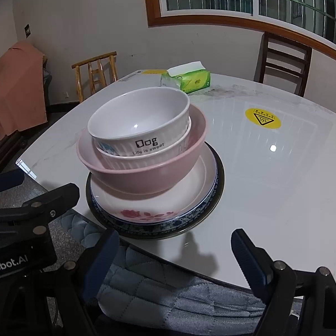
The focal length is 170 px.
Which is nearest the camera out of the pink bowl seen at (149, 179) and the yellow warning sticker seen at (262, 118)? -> The pink bowl
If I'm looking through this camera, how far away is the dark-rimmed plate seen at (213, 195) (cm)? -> 19.2 centimeters
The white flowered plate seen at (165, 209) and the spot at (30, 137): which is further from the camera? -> The spot at (30, 137)
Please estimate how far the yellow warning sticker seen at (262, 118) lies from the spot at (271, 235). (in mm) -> 303 millimeters
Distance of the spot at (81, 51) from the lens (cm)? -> 128.5 centimeters
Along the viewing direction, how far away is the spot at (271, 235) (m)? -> 0.180 meters
